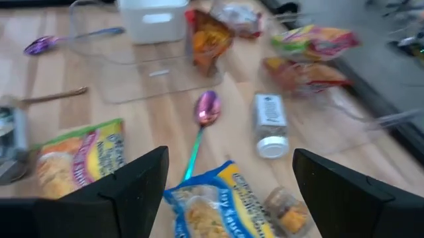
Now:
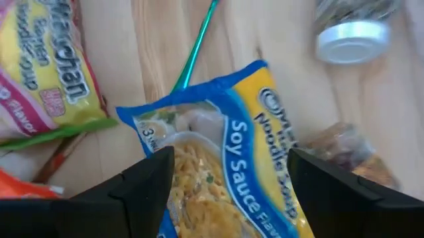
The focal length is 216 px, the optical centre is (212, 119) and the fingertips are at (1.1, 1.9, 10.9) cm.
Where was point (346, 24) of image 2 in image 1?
[267, 137]
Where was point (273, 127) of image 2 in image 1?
[242, 192]
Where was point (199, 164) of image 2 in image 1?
[207, 214]
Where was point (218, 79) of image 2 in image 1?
[209, 172]
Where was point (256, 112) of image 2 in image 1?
[231, 185]
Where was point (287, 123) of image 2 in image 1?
[250, 190]
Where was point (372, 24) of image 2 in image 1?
[278, 137]
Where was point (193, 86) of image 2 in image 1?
[195, 177]
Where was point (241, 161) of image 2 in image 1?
[229, 210]
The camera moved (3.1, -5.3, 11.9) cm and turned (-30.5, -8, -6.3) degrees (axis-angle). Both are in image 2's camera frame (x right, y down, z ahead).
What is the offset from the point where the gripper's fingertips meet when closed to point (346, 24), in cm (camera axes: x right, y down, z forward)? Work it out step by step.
In image 1: (267, 137)
Lens distortion: small, but the point shifts too little to triangulate reliably
Depth by eye ≈ 14.6 cm
Right of the camera ≈ 9.2 cm
Down from the camera ≈ -6.6 cm
From the fingertips = (right, down, depth) - fingertips = (9.2, -6.6, 14.6) - (1.1, 1.9, 10.9) = (8.1, -8.5, 3.7) cm
If I closed now, would that point be between the fingertips? no
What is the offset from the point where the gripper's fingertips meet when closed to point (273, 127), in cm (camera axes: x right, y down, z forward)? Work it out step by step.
In image 1: (242, 192)
Lens distortion: small
With the camera's turn undone = (242, 192) rotated by (30.5, 8, 6.3) degrees = (271, 79)
Parallax in y = 79 - 127 = -48 px
Pixels from centre = 79 - 119 = -40 px
Depth = (focal length × move down - pixels from centre × move ahead) / parallax = (216 × (-5.3) - (-40) × 11.9) / (-48) = (-1144.8 - (-476)) / (-48) = -668.8 / (-48) = 13.9 cm
Right of the camera = (x - centre x) × depth / focal length = (273 - 212) × 13.9 / 216 = 3.9 cm
Down from the camera = (y - centre y) × depth / focal length = (127 - 119) × 13.9 / 216 = 0.5 cm
From the fingertips = (right, down, depth) - fingertips = (3.9, 0.5, 13.9) - (1.1, 1.9, 10.9) = (2.8, -1.4, 3.0) cm
If I closed now, would that point be between the fingertips? no
